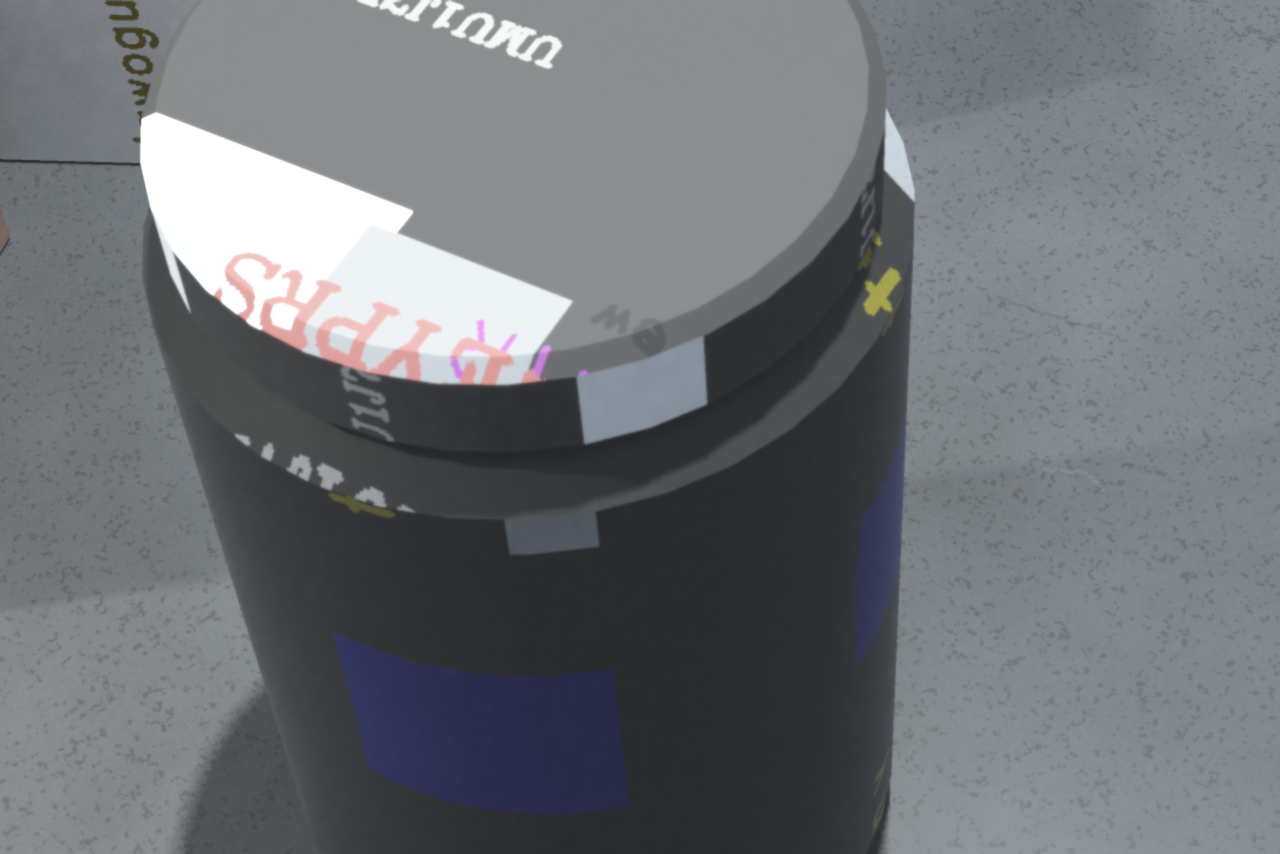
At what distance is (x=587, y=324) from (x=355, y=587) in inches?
1.88

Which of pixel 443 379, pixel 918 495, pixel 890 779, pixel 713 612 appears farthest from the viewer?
pixel 918 495

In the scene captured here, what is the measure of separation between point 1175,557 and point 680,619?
147mm

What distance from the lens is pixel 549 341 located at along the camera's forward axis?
0.258 meters

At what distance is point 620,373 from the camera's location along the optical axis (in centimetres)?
25.9

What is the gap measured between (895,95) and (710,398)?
22.4 centimetres

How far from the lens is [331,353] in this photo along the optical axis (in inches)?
10.25

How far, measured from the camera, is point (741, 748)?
0.316 meters

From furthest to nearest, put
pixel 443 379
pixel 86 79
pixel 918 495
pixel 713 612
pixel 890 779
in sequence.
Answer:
pixel 86 79 → pixel 918 495 → pixel 890 779 → pixel 713 612 → pixel 443 379

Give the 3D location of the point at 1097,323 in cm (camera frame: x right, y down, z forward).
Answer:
(7.9, -1.8, 44.2)

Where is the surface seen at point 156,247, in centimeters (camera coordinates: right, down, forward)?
(-5.5, -2.1, 29.4)

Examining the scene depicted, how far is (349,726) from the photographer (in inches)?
12.46

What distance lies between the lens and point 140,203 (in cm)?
47.3

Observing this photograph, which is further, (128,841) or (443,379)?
(128,841)

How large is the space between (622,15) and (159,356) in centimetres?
18.5

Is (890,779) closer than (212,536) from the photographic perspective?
Yes

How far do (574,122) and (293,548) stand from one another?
0.189 ft

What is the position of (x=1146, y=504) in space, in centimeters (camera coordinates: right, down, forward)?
(8.3, 1.3, 41.8)

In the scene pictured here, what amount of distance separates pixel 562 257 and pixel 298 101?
0.038 metres

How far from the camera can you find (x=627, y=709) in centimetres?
30.0

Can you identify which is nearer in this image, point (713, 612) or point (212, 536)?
point (713, 612)

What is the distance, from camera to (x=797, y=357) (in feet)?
0.904

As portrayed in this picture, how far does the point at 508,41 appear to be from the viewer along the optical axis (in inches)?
11.24
